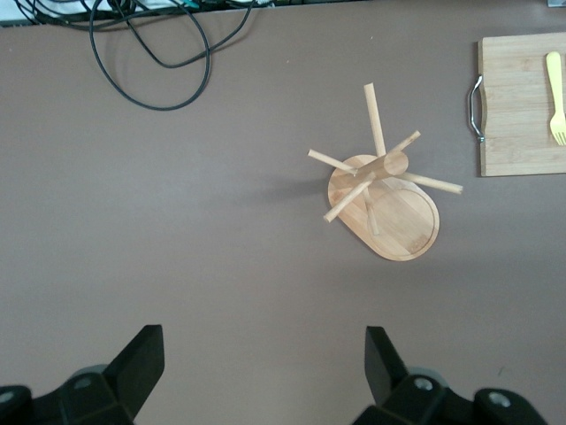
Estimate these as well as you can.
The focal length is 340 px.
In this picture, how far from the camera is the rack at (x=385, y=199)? 61.2 centimetres
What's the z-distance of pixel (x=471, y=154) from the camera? 61.3 centimetres
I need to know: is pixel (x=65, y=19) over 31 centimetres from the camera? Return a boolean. true
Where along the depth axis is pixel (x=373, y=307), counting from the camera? 63.2 centimetres
